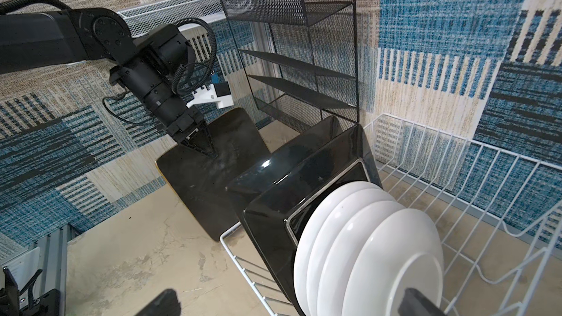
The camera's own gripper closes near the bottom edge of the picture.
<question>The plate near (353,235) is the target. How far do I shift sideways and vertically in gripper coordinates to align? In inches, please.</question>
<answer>Move the gripper 2.9 inches right and 3.3 inches down.</answer>
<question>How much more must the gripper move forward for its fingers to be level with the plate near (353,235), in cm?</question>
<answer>Still 13.8 centimetres.</answer>
